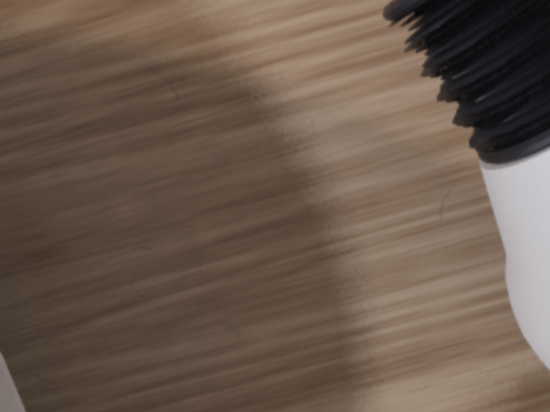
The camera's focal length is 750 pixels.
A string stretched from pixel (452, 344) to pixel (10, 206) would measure 8.3cm.
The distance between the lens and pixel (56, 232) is 13.6cm.
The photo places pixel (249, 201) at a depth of 13.2cm.
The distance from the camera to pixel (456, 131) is 12.6cm.
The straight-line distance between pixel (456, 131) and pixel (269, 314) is 4.7cm.
